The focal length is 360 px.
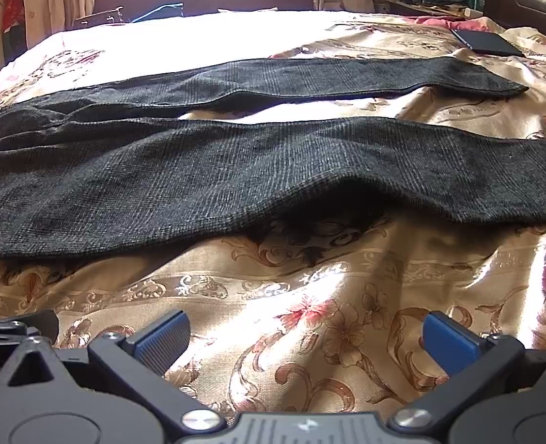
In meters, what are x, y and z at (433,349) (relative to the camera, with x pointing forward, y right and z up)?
(0.112, 0.055, -0.044)

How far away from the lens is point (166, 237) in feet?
0.782

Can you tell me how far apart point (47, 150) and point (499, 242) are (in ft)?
1.373

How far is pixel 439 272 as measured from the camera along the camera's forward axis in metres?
0.203

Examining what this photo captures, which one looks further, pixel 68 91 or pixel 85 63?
pixel 85 63

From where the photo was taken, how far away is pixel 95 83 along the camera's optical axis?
21.01 inches

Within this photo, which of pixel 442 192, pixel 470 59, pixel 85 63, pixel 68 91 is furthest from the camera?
pixel 85 63

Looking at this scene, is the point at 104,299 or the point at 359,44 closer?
the point at 104,299

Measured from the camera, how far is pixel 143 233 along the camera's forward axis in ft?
0.804

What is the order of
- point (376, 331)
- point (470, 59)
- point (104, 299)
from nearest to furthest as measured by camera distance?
point (376, 331)
point (104, 299)
point (470, 59)

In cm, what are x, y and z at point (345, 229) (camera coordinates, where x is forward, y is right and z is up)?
(24.4, 4.9, -0.5)

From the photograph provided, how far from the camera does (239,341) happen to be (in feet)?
0.563

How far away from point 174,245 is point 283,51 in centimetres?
44.9

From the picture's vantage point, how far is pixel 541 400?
0.048m

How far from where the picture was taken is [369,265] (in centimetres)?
19.8

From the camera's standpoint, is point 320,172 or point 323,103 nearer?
point 320,172

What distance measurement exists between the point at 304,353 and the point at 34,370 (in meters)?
0.116

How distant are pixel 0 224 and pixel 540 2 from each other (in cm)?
159.2

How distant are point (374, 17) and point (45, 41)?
122.2 centimetres

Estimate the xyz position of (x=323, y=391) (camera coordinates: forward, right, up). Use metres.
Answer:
(0.149, 0.021, -0.076)

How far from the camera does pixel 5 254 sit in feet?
0.746

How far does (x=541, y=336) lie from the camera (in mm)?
154

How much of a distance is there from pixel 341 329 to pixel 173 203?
174 millimetres
